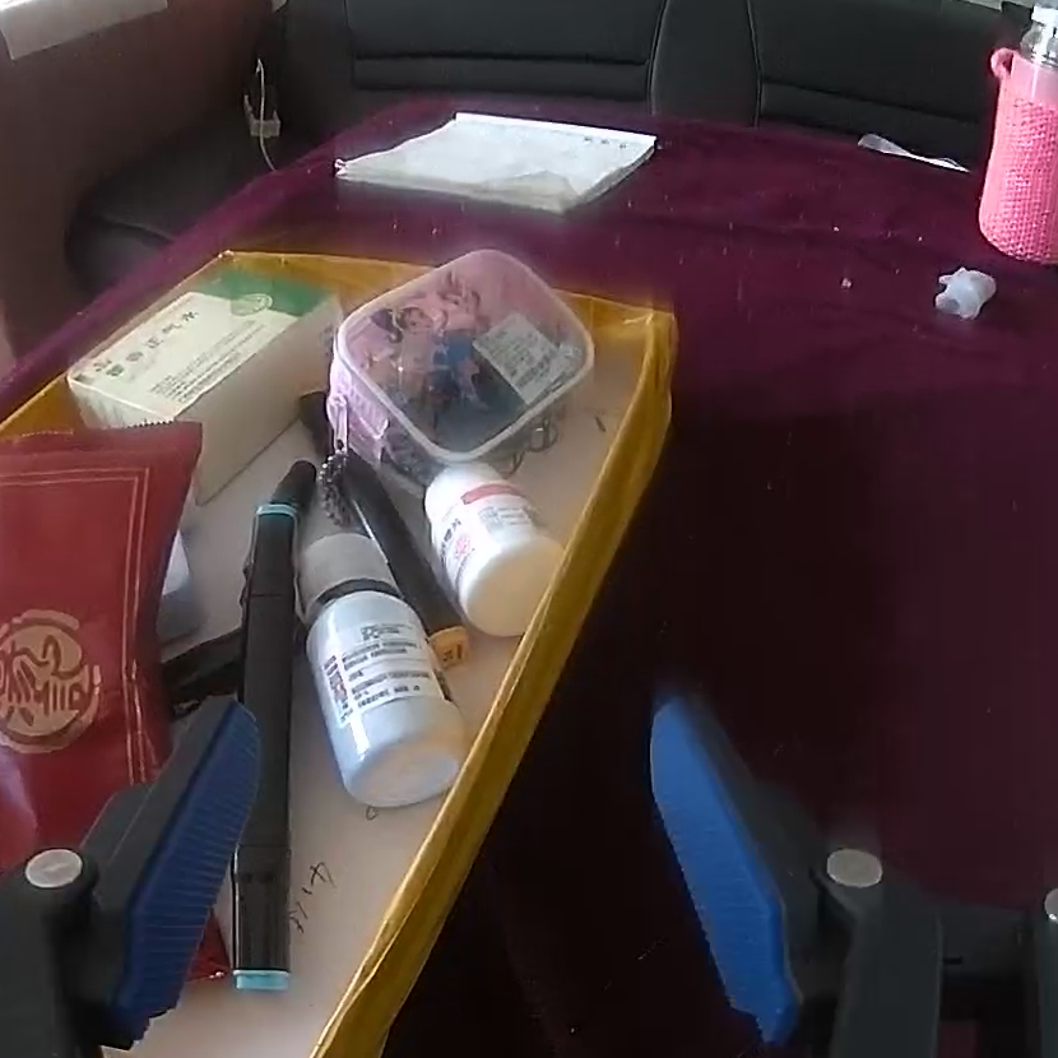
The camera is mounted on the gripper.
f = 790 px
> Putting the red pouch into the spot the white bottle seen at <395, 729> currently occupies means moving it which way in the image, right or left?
right
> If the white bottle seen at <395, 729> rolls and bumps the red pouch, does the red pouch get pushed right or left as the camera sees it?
left
